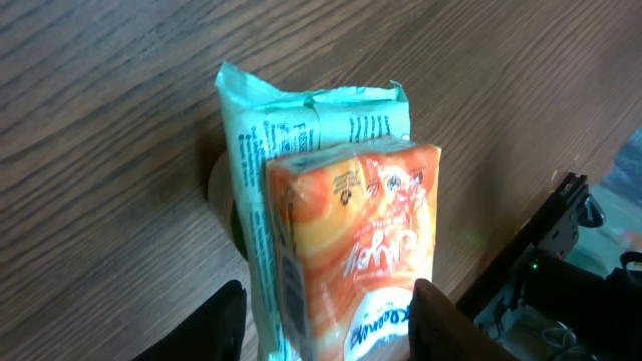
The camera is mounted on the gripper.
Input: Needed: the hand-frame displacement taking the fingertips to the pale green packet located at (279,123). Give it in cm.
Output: Left: 1.3cm, up: 4.2cm, forward: 3.2cm
